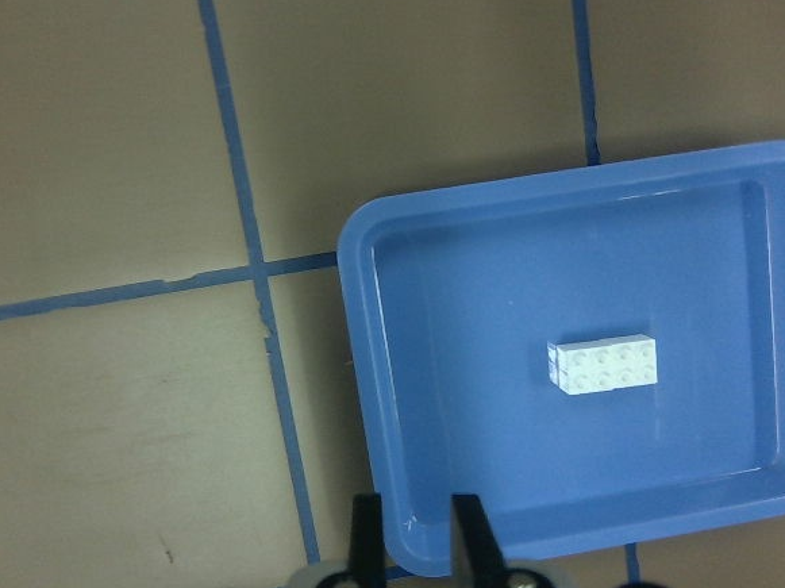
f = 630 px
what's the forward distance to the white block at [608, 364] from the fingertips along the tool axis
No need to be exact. 28 cm.
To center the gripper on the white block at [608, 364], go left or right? Right.
